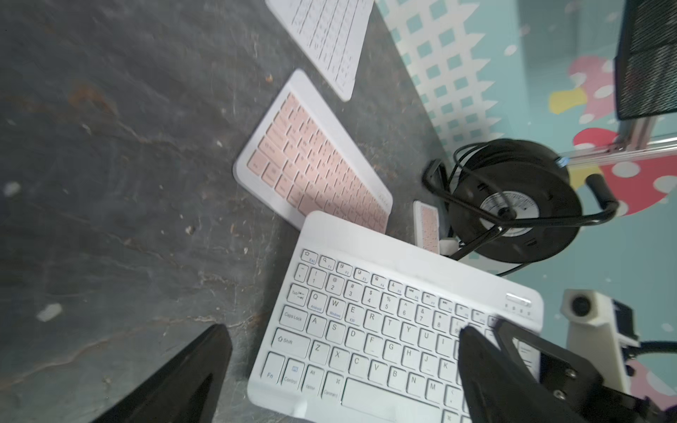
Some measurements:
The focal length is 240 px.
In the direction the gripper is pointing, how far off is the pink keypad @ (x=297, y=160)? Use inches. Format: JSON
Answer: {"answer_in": 7.3}
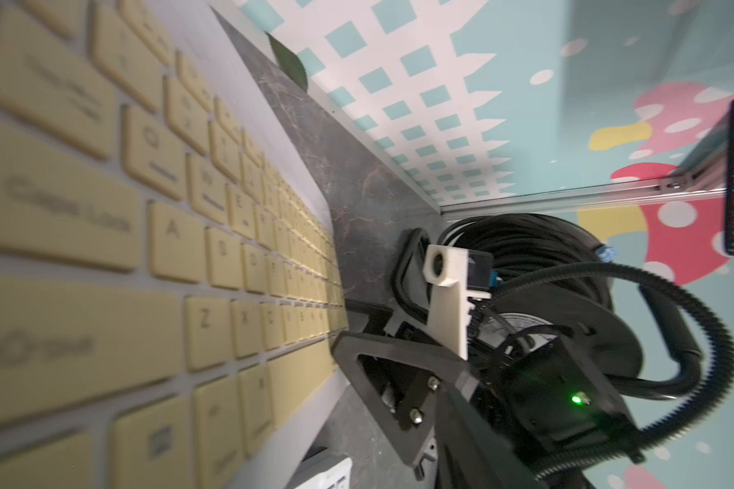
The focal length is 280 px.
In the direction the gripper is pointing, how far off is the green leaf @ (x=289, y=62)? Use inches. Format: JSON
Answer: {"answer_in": 9.8}
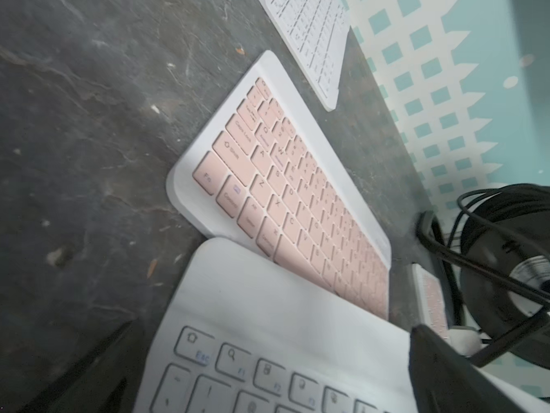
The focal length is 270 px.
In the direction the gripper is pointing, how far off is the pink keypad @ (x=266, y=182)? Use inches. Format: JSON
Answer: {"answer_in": 3.6}
